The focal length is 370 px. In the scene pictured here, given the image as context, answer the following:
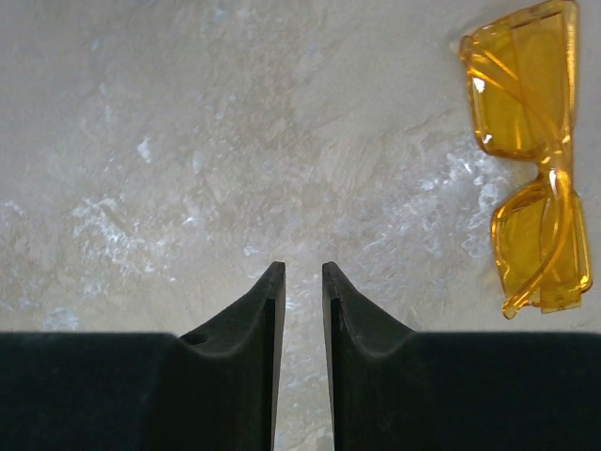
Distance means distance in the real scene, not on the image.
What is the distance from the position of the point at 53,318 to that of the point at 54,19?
175 millimetres

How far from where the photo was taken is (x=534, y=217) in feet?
0.59

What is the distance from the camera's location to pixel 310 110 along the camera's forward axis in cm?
17.7

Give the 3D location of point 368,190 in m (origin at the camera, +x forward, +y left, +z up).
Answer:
(0.191, -0.032, 0.021)

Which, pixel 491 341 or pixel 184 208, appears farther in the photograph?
pixel 184 208

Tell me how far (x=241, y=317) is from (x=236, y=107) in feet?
0.40

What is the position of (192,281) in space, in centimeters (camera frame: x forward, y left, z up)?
(21.8, 6.7, -3.0)

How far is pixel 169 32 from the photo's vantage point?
0.549 feet

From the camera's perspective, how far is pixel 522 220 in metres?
0.18

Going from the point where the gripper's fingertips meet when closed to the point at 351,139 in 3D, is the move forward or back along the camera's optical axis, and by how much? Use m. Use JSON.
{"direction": "forward", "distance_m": 0.032}

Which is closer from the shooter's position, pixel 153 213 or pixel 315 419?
pixel 153 213

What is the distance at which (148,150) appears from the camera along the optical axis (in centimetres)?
18.9

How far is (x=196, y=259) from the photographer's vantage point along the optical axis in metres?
0.21

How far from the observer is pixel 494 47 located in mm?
151

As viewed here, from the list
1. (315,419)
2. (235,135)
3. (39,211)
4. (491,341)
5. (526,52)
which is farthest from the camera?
(315,419)

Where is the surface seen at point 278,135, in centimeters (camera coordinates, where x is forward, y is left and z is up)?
(18.3, 1.4, 4.7)

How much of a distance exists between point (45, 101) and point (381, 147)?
0.17 m

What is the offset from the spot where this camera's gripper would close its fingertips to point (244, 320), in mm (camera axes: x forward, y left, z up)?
(-62, 14, -6)

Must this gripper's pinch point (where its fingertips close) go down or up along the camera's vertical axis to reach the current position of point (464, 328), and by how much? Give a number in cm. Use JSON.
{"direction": "down", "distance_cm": 4.3}

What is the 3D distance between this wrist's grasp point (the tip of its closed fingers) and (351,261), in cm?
6.3

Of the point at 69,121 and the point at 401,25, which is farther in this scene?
the point at 69,121

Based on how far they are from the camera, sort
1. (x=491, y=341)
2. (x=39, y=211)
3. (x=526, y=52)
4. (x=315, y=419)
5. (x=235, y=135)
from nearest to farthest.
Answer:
1. (x=491, y=341)
2. (x=526, y=52)
3. (x=235, y=135)
4. (x=39, y=211)
5. (x=315, y=419)

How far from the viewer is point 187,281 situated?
218 mm

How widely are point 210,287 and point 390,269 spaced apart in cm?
10.5

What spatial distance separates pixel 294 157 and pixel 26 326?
0.21m

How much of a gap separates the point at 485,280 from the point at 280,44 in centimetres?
16.5

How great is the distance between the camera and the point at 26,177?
19.9 centimetres
